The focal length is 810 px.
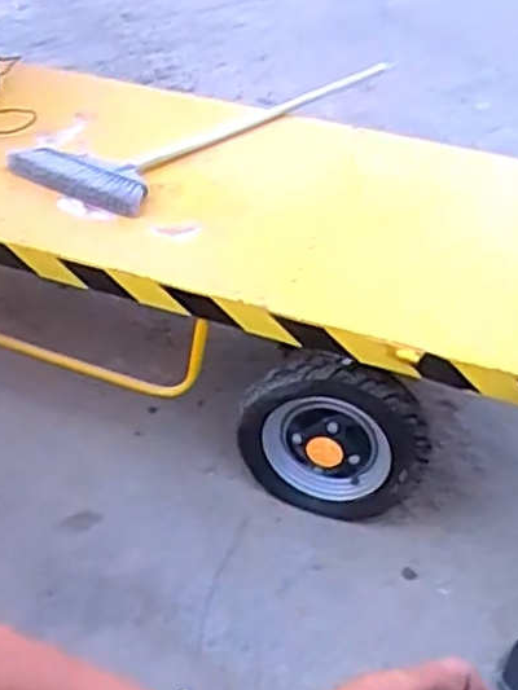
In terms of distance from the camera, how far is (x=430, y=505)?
1471 mm

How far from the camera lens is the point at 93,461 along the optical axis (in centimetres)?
143.0

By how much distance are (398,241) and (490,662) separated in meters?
0.749

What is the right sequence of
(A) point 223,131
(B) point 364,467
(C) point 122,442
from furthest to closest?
1. (A) point 223,131
2. (C) point 122,442
3. (B) point 364,467

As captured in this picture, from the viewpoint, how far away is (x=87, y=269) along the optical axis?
4.182 feet

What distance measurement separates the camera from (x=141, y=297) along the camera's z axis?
1248 mm

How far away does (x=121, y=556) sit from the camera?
1.300 m

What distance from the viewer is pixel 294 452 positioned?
1.363m

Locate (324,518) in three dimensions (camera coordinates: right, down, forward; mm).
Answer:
(108, 296, 1386)

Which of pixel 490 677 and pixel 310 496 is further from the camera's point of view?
pixel 310 496

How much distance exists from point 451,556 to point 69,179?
3.000 feet

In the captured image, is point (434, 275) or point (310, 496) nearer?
point (310, 496)

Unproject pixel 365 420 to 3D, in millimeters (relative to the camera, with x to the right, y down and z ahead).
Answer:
(166, 120, 1300)

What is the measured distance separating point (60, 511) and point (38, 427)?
0.195 m

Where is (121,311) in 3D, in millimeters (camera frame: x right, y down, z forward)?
(-296, -72, 1694)

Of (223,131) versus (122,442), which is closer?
(122,442)

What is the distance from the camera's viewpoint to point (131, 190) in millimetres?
1370

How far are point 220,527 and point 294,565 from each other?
0.440 ft

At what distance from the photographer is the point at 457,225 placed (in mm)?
1549

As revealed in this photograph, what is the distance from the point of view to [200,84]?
9.111 ft

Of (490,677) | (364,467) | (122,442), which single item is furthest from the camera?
(122,442)

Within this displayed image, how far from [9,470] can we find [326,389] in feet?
1.887

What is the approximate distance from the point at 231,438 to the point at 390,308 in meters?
0.388
